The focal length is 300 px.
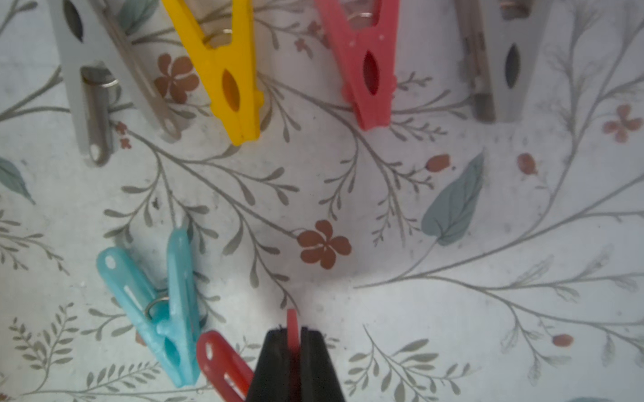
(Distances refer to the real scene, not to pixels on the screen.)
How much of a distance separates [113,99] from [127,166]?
2.2cm

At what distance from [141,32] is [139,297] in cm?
8.7

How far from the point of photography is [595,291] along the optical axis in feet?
0.43

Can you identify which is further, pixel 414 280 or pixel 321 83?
pixel 414 280

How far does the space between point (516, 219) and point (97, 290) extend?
0.16 meters

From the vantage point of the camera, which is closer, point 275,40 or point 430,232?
point 275,40

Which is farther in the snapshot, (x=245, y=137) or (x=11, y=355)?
(x=11, y=355)

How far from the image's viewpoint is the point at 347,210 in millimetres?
113

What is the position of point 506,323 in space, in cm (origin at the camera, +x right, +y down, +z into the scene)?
(7.2, 4.5, 13.2)

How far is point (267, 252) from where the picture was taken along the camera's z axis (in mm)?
116

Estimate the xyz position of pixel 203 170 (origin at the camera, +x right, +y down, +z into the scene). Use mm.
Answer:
(-43, -10, 105)

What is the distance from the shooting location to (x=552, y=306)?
131 millimetres

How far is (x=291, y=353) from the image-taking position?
0.290 feet

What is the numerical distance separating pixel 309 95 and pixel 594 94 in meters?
0.10

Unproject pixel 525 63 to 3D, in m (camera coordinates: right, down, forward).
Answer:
(0.059, -0.038, 0.093)

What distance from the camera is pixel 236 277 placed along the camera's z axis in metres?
0.12

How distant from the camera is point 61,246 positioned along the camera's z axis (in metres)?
0.11

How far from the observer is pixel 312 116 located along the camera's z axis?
0.10 meters

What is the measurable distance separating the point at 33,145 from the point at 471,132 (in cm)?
15.5

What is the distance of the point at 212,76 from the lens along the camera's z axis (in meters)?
0.09
